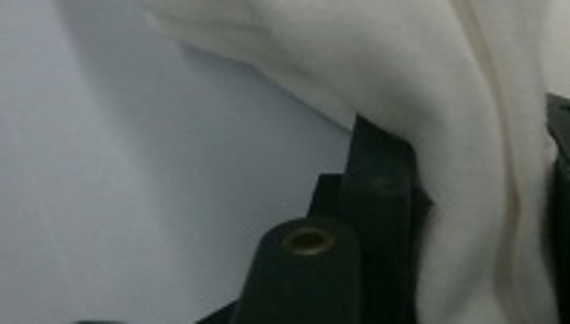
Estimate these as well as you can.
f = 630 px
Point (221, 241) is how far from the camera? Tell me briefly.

11.7 cm or so.

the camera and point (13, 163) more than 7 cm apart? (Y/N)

Y

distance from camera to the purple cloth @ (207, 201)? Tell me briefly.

The camera can't see the purple cloth from here.

